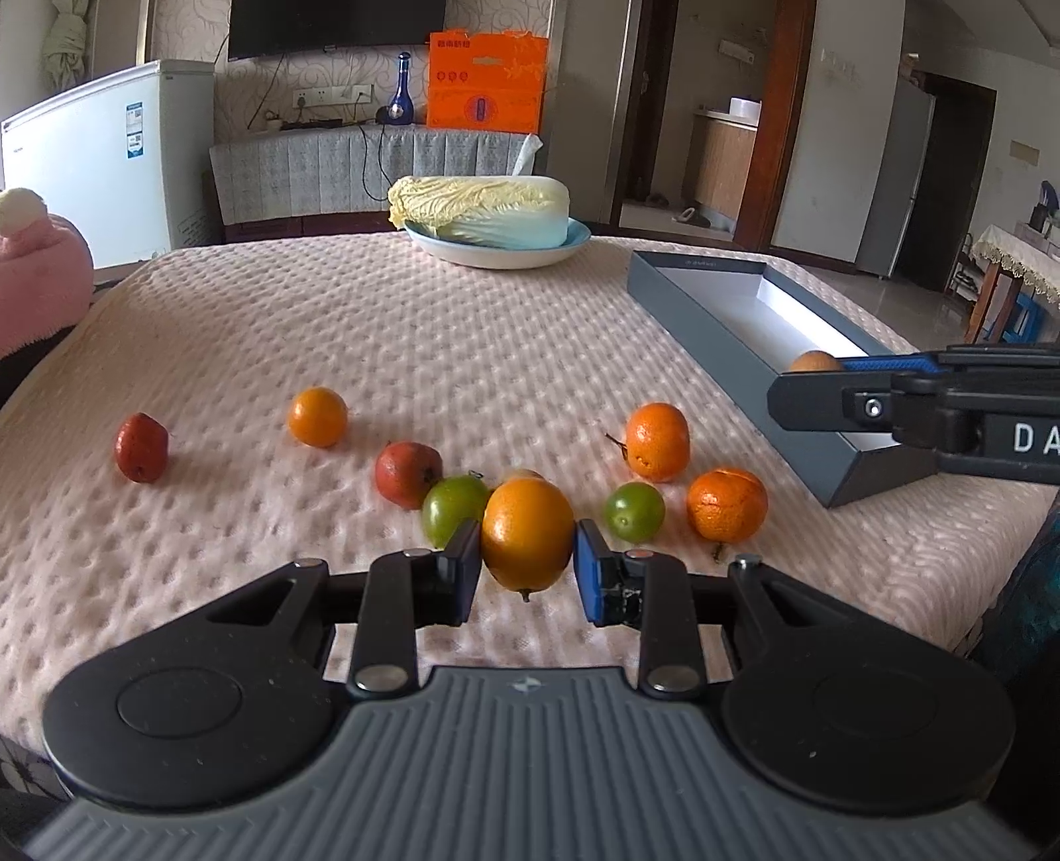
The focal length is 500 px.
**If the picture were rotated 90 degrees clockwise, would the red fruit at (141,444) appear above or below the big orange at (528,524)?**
above

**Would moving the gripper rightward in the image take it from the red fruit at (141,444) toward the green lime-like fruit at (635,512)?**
yes

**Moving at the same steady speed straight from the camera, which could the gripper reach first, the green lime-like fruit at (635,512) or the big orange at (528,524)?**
the big orange

